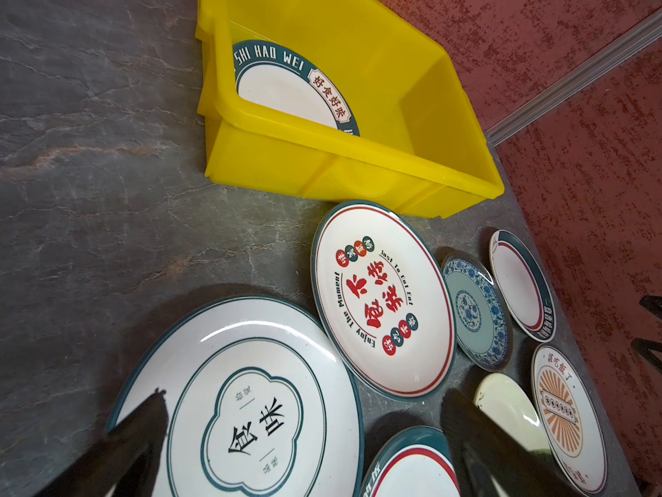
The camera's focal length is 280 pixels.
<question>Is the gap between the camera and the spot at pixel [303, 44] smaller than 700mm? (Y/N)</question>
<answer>Y</answer>
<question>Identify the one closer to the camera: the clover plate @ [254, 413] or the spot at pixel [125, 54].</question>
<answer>clover plate @ [254, 413]</answer>
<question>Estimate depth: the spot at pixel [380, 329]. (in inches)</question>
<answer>11.6</answer>
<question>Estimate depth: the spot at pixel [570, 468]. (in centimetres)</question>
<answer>41.3</answer>
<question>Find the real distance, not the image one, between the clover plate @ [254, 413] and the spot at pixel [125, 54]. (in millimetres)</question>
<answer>318</answer>
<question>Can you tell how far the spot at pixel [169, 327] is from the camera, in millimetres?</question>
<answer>176</answer>
